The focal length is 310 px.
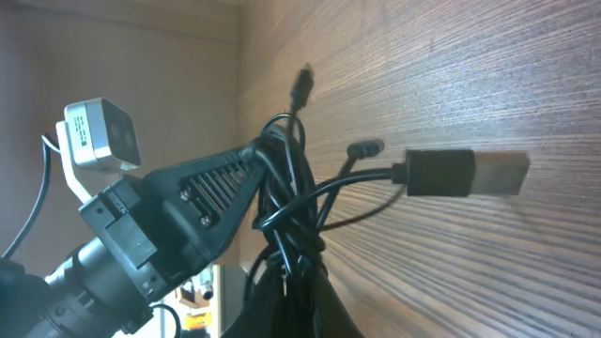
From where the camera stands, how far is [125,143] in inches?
8.18

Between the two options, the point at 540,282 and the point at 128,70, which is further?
the point at 128,70

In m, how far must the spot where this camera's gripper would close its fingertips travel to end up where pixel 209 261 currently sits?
0.100

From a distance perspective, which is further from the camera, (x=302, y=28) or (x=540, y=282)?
(x=302, y=28)

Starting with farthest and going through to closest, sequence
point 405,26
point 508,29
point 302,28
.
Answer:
point 302,28
point 405,26
point 508,29

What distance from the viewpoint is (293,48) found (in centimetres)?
54.2

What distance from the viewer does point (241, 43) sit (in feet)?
2.854

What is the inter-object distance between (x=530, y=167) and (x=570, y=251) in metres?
0.054

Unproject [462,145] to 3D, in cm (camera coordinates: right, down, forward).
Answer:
(13.3, -1.9, 24.4)

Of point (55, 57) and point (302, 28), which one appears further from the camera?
point (55, 57)

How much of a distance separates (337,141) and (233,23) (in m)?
0.670

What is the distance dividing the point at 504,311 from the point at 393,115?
0.193m

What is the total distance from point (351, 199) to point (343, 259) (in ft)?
0.277

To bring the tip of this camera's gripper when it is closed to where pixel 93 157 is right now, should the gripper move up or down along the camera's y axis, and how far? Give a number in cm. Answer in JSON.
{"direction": "up", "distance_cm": 4.2}

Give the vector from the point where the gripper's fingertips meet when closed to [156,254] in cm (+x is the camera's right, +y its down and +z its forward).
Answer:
(-7.4, 1.1, 6.6)

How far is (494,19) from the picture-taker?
0.719 ft

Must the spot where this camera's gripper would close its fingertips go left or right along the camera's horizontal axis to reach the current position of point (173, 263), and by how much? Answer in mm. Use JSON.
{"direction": "left", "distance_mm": 68}

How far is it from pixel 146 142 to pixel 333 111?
0.620 metres

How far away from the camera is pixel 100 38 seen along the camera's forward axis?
2.566 feet

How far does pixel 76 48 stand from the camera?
76.4 centimetres

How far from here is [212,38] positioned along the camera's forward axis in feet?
2.901

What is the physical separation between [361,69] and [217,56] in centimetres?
64.8

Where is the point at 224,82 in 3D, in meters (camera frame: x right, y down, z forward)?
(-0.216, -0.257, 0.905)

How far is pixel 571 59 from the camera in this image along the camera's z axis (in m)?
0.179

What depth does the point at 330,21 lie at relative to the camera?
1.399 ft

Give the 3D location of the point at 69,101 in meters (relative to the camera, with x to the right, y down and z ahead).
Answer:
(-0.580, -0.169, 0.766)

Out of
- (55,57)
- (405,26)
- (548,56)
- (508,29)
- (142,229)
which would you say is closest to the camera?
(142,229)
